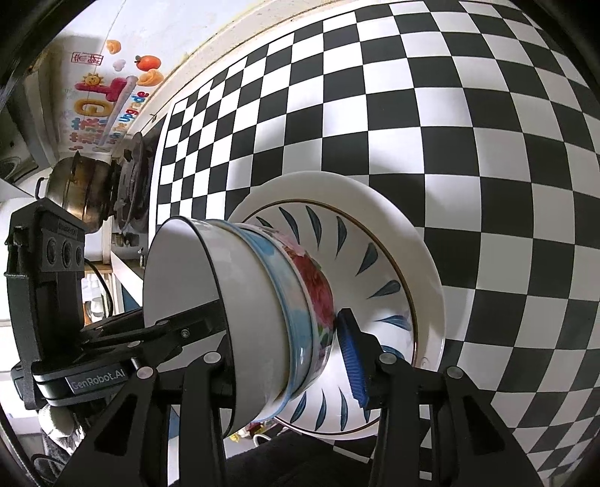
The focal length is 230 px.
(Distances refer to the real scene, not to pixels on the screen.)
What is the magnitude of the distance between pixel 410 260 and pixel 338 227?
0.049m

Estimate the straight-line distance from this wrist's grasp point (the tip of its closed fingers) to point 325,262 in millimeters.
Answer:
44

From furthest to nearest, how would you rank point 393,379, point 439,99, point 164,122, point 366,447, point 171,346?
1. point 164,122
2. point 366,447
3. point 439,99
4. point 171,346
5. point 393,379

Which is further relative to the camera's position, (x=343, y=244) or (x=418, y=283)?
(x=343, y=244)

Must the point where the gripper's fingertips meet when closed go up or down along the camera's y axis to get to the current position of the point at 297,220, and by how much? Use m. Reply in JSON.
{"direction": "up", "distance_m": 0.060}

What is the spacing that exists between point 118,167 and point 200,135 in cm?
56.8

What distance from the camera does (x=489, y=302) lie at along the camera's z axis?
0.369ft

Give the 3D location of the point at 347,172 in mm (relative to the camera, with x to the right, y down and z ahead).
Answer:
(37, -64, 169)

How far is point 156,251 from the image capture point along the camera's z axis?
0.108m

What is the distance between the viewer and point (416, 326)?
9.9cm

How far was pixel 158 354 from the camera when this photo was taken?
0.268 ft

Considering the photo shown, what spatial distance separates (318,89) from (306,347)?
0.214 m

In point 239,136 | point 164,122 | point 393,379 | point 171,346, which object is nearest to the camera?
point 393,379

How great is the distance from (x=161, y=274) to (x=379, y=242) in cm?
12.1

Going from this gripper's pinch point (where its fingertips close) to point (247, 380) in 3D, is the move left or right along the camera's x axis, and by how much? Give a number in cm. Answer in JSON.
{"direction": "left", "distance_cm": 1.8}

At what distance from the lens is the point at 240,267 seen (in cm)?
7.6

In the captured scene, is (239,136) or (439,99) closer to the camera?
(439,99)

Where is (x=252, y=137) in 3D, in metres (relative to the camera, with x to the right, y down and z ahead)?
(-0.052, -0.129, 0.229)

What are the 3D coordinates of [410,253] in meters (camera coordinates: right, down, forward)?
(0.053, -0.001, 0.103)

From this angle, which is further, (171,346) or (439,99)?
(439,99)

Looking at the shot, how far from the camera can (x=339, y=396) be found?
145 millimetres

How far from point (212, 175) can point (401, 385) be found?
0.295 meters

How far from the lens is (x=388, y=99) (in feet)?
0.469

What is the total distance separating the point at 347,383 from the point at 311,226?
0.113 metres

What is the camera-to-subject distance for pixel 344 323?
0.354ft

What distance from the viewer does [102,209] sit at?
54.1cm

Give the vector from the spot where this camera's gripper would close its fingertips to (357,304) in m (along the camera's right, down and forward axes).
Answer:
(0.036, -0.005, 0.013)
